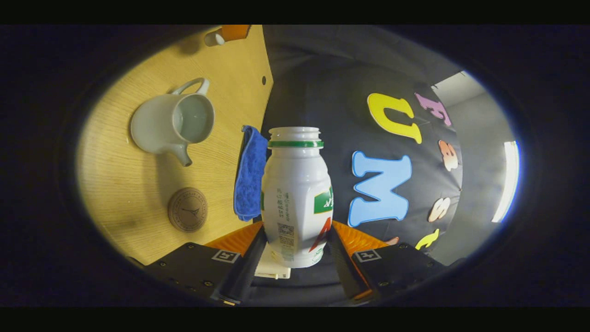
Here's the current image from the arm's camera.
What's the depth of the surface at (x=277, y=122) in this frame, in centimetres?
52.8 cm
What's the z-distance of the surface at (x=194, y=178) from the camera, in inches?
7.0 in
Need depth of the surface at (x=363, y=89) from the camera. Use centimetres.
52.5 cm
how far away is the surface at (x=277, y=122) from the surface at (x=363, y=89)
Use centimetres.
45.1 cm
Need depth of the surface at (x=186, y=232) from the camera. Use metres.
0.153 m
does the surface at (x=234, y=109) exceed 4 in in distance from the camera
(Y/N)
Y
